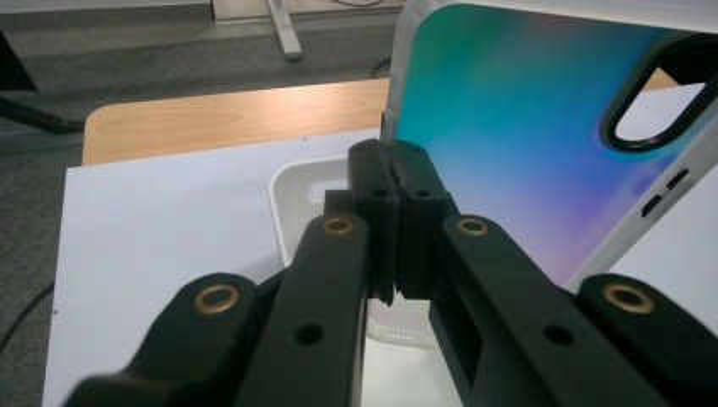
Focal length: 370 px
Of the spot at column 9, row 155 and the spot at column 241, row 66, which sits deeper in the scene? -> spot at column 241, row 66
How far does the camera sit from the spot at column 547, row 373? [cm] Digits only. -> 4.7
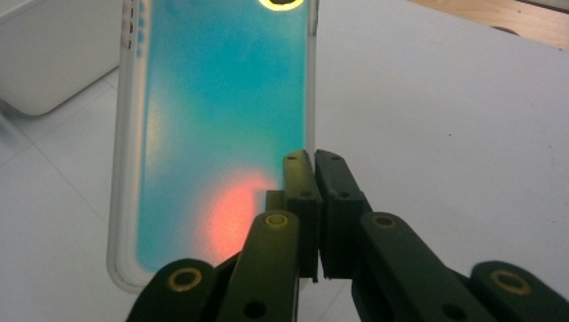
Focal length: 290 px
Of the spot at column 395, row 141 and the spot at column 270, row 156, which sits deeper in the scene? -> spot at column 395, row 141
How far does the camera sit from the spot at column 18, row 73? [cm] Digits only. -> 25.8
